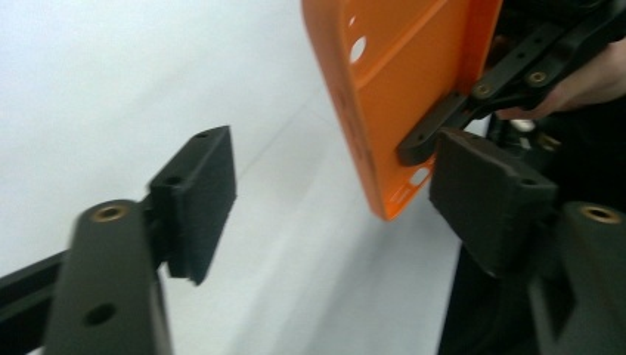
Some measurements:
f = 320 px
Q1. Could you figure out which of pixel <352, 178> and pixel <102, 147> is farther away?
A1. pixel <352, 178>

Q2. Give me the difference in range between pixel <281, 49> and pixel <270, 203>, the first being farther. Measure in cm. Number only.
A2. 10.7

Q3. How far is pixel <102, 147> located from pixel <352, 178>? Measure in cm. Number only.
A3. 20.7

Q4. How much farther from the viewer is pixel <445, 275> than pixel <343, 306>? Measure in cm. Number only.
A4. 4.5

